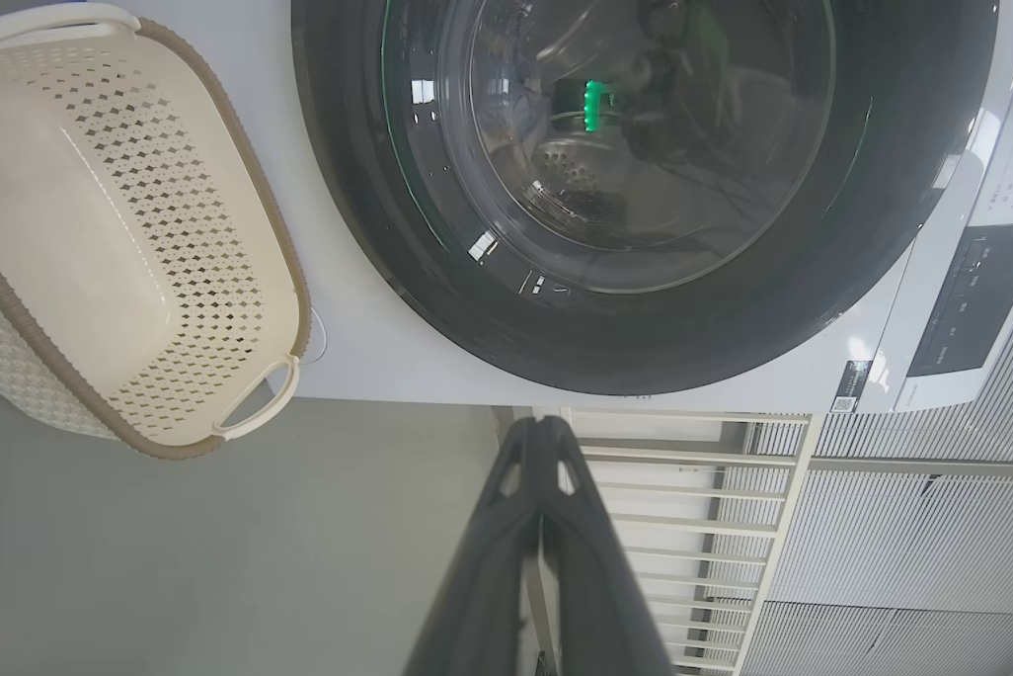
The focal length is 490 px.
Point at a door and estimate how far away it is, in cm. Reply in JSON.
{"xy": [395, 246], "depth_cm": 38.4}
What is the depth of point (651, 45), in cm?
35.1
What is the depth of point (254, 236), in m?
0.43
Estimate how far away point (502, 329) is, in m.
0.42
